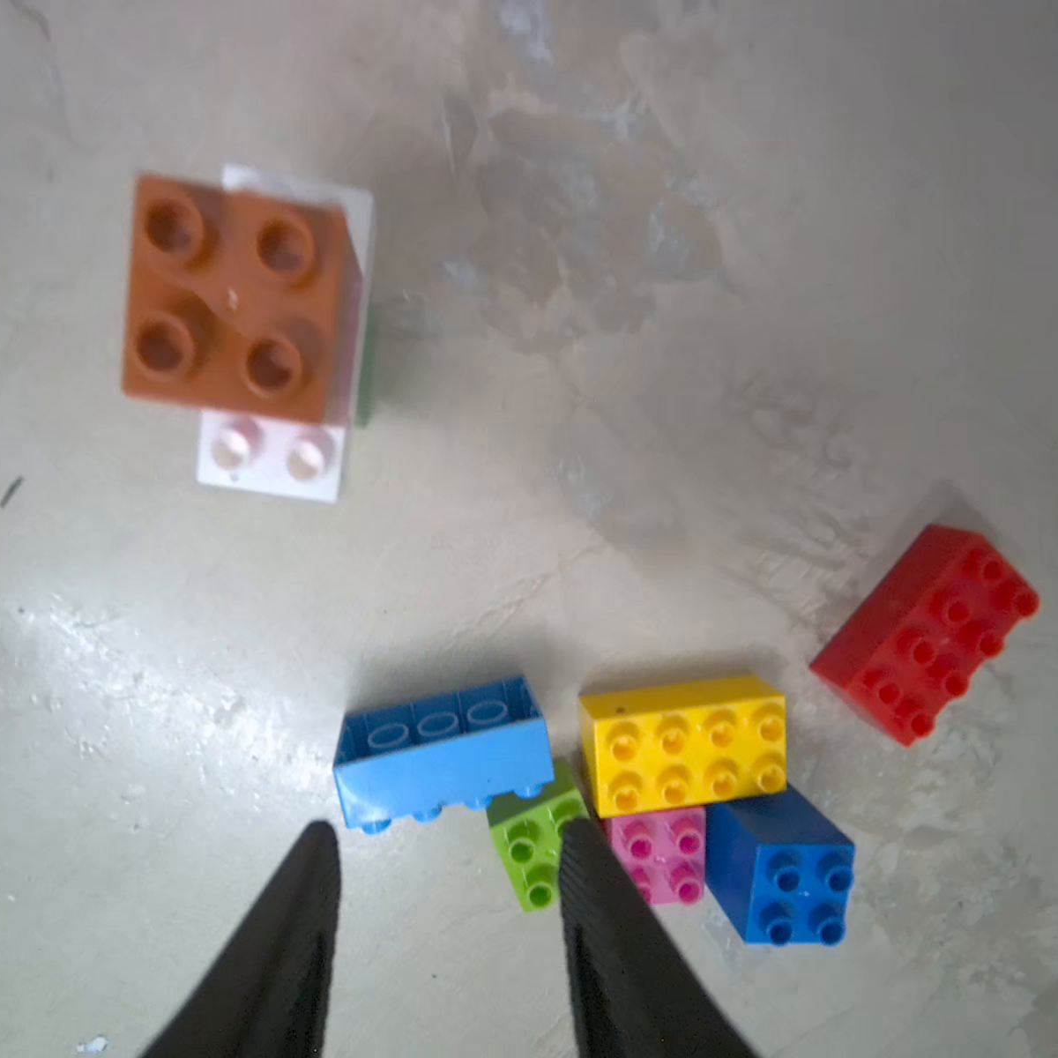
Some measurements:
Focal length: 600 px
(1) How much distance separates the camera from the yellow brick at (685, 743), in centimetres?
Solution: 19.2
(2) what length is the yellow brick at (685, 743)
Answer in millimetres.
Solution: 66
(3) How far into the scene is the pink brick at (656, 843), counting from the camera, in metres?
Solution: 0.198
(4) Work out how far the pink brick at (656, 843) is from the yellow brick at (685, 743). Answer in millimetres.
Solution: 35
